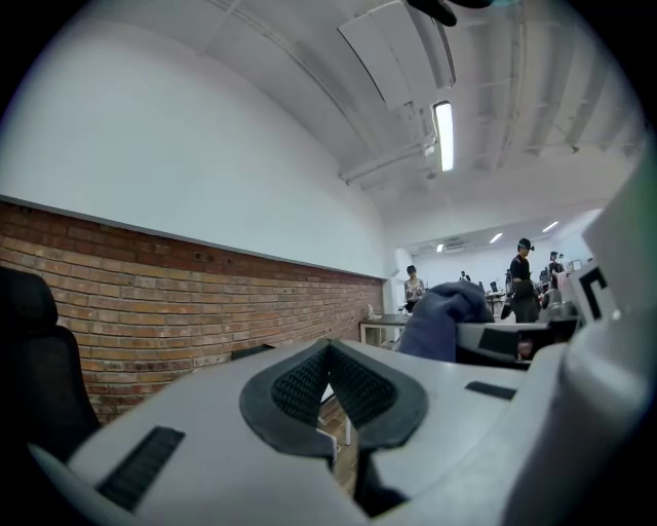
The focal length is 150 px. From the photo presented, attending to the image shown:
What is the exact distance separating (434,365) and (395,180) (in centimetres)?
315.7

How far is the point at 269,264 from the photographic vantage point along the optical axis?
112.1 cm

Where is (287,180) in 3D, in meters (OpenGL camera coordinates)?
(-0.343, 0.709, -1.205)

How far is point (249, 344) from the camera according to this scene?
0.88 m

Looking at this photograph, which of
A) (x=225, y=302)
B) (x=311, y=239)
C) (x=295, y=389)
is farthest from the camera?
(x=311, y=239)

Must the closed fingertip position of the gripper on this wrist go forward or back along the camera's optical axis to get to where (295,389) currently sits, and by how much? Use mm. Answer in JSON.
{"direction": "back", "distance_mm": 41}

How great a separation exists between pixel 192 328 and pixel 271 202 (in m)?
0.94

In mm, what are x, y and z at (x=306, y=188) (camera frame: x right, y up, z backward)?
(-209, 718, -1388)

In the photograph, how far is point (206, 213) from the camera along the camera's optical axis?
674 mm

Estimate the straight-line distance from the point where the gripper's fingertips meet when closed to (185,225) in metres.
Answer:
0.88

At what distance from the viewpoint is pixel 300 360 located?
0.255ft

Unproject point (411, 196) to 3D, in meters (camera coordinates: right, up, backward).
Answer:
(1.859, 1.499, -3.079)

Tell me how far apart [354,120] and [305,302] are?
2.17m

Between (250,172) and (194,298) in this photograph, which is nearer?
(194,298)

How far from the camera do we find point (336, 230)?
1.72 m

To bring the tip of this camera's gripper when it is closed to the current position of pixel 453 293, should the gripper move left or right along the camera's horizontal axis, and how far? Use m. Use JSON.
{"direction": "right", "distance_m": 0.123}

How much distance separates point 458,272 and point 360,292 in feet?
16.12

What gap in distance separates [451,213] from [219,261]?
3798 millimetres

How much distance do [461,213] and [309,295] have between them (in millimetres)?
3360

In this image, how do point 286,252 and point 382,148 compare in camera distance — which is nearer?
point 286,252

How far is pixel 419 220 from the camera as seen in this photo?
2.97 m

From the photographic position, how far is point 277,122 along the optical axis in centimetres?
115.8

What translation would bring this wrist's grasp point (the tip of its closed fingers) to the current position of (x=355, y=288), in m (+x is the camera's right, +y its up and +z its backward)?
(0.389, -0.306, -2.092)

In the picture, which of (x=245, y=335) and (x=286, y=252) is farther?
(x=286, y=252)

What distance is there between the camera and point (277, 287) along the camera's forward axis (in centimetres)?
114.9

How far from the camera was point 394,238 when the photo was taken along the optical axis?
3209 mm

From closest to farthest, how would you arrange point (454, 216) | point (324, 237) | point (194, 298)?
point (194, 298) < point (324, 237) < point (454, 216)
